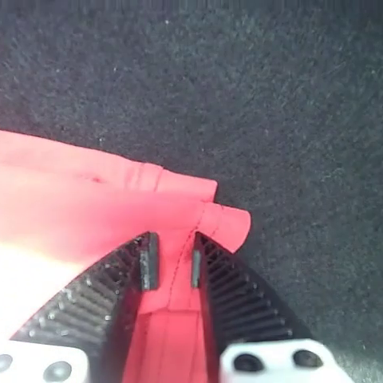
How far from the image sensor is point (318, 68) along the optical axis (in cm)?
12.9

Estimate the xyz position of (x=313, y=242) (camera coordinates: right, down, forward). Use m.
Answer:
(0.046, 0.019, 0.142)

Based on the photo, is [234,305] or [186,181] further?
[186,181]

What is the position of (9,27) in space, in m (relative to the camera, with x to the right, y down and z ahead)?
(-0.065, -0.059, 0.126)

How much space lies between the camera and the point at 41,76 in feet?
0.423

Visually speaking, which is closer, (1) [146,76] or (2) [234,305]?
(2) [234,305]

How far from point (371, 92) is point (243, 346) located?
9.9 cm

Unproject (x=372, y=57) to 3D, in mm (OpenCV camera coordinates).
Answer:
(62, -46, 129)

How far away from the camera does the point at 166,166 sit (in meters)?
0.134

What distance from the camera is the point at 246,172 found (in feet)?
0.445

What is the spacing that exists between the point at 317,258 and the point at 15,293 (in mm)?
115

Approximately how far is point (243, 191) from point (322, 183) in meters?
0.029

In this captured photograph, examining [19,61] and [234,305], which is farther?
[19,61]

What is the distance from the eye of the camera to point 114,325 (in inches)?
3.53

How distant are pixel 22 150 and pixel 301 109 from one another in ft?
0.334

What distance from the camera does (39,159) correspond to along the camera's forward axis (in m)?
0.129

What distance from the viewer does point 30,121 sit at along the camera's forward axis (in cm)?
13.2

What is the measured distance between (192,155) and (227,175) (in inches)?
0.60

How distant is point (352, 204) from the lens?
13.9 centimetres

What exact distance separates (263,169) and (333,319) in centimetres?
6.7

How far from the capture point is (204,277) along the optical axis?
11.0 centimetres
